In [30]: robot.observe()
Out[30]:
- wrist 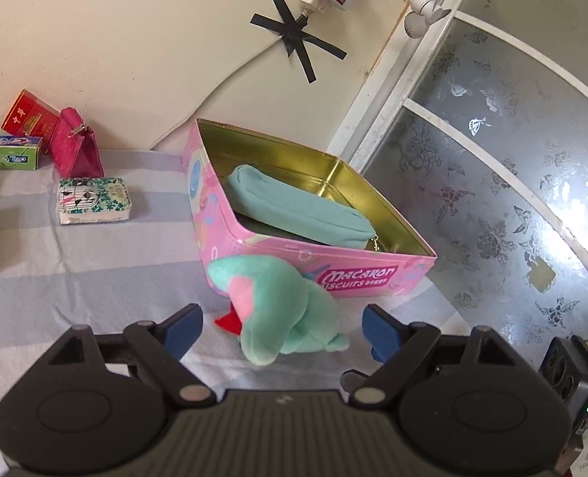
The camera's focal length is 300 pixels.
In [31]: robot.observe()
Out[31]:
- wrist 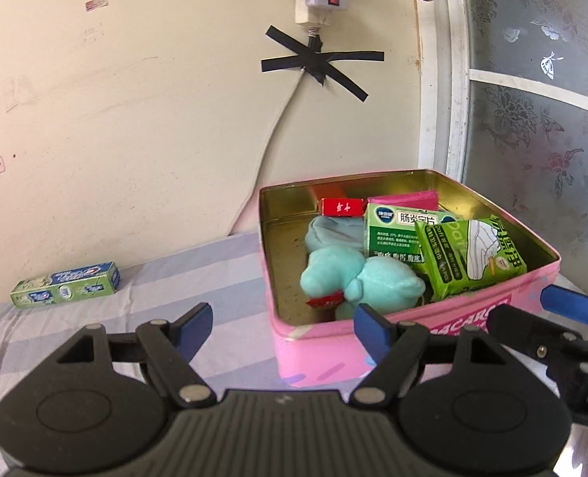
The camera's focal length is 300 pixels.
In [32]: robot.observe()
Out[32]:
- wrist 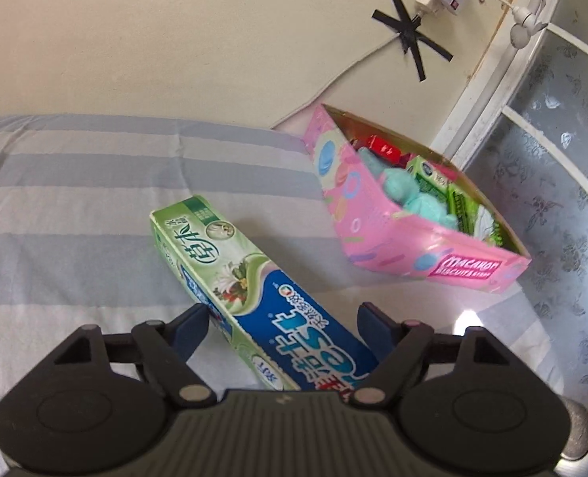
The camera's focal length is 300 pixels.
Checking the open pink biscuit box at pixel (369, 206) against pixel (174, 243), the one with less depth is pixel (174, 243).
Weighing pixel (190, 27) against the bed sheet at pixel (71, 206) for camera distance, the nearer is the bed sheet at pixel (71, 206).
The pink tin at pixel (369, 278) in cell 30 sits 32.2 centimetres from the camera.
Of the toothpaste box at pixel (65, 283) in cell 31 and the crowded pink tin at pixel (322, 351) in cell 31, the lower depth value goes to the crowded pink tin.
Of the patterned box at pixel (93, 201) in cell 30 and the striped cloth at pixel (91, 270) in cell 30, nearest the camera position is the striped cloth.
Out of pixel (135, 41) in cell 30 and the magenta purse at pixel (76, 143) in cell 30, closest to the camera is the magenta purse at pixel (76, 143) in cell 30.
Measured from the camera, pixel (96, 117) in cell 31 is 29.6 centimetres away.
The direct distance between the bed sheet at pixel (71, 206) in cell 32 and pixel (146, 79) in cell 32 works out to 22.9 centimetres.
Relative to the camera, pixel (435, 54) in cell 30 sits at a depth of 52.3 centimetres.
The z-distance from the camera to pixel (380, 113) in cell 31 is 49.0 centimetres.
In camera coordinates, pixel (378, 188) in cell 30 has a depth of 67.9 centimetres.
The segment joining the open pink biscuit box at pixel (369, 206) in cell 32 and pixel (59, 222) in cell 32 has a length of 25.5 centimetres.
